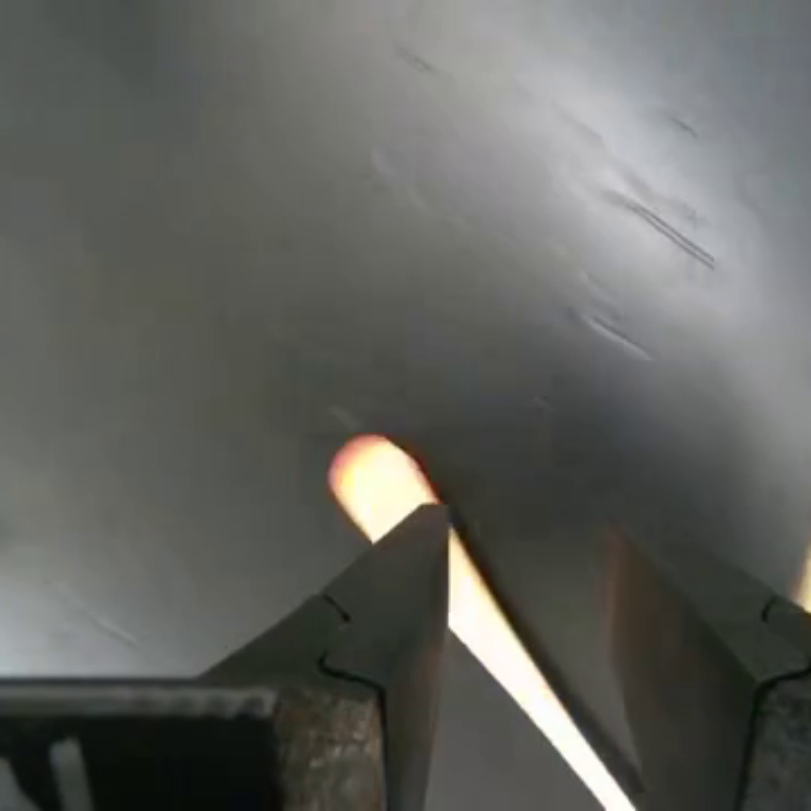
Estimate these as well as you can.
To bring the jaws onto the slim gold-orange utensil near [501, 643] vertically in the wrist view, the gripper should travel 57mm down.
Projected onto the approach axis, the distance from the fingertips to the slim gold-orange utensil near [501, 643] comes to 46mm.
